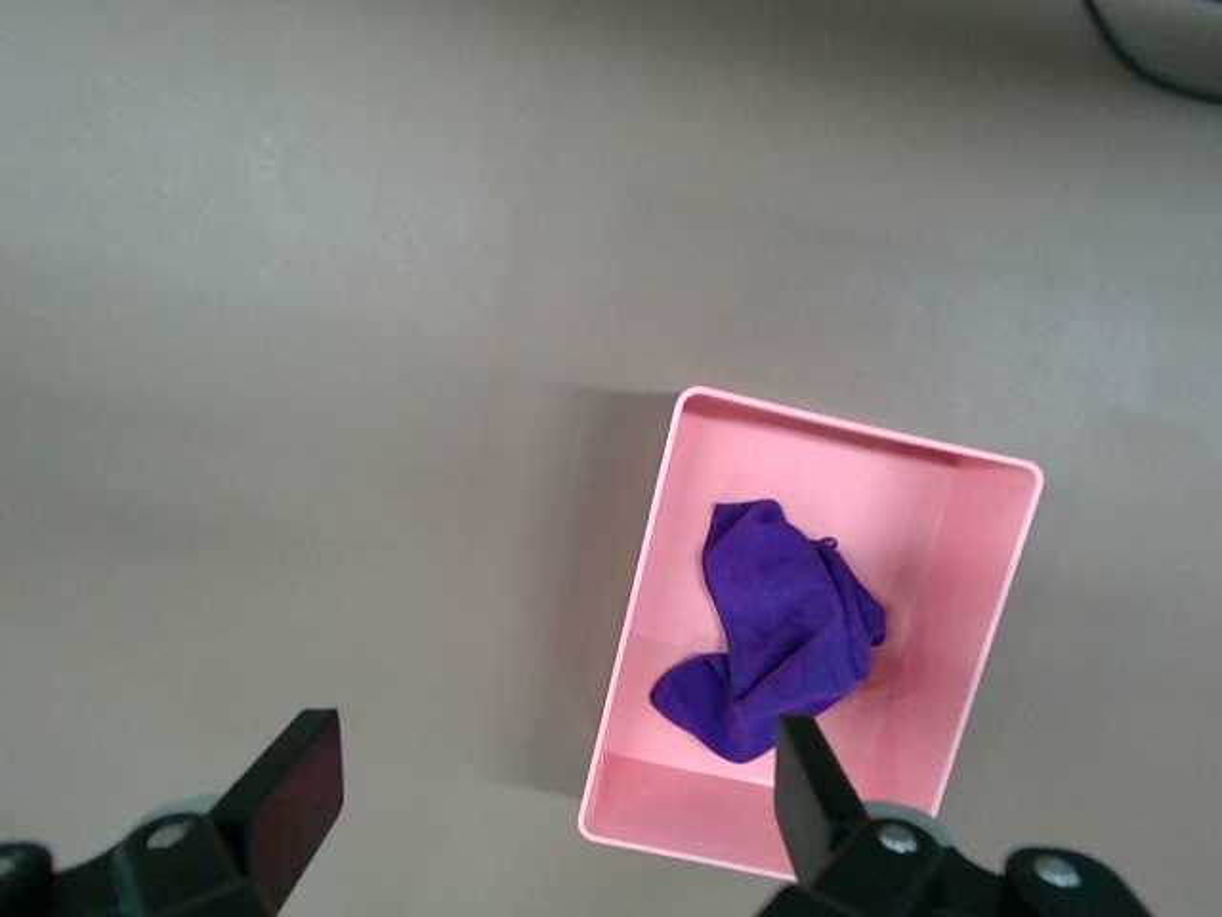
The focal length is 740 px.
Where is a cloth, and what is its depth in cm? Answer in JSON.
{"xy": [804, 625], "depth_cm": 55.3}
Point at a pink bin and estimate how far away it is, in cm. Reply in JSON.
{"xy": [927, 516], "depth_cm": 57.7}
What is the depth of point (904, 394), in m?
0.562
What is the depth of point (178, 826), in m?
0.108
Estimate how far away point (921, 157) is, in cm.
53.4
